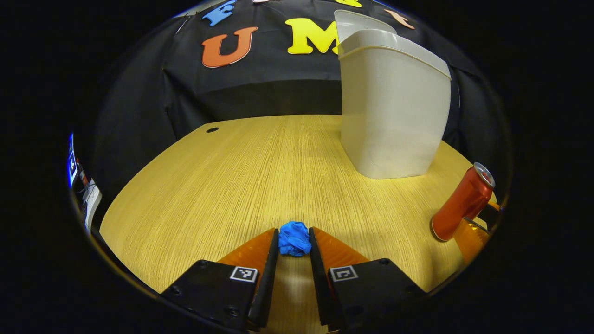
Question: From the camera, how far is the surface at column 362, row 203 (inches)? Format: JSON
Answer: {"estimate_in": 7.2}

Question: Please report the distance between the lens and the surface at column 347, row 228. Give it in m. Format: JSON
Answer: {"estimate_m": 0.155}

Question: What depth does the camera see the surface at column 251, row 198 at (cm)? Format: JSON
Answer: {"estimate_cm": 20.2}

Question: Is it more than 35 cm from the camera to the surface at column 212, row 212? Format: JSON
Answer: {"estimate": false}

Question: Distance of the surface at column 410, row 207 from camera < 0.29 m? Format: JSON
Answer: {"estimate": true}

